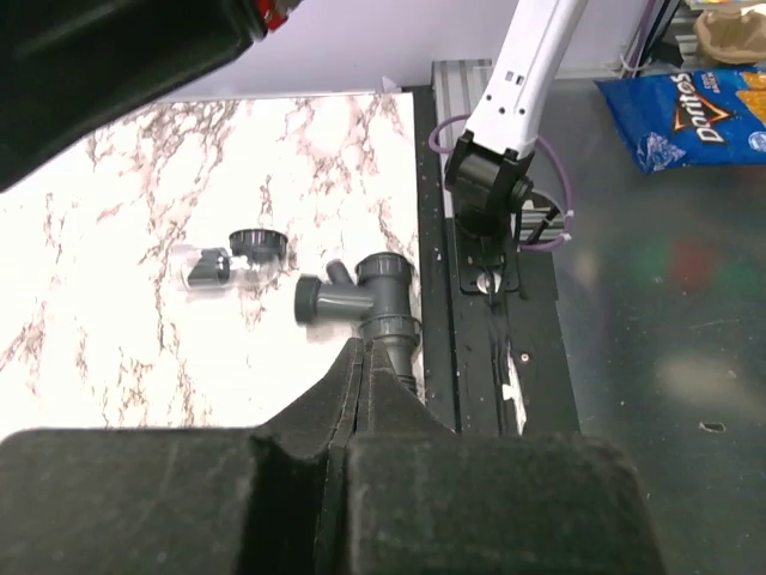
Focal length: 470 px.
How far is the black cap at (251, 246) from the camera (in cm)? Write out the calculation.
Physical size ≈ 6.5 cm
Edges: (230, 246), (287, 246)
Size in pixels = 287 − 230 = 57 px
Distance = focal length × physical size ÷ size in pixels = 470 × 6.5 ÷ 57 = 53.6 cm
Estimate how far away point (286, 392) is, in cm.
51.4
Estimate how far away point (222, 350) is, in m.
0.54
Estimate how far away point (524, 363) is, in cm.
51.4
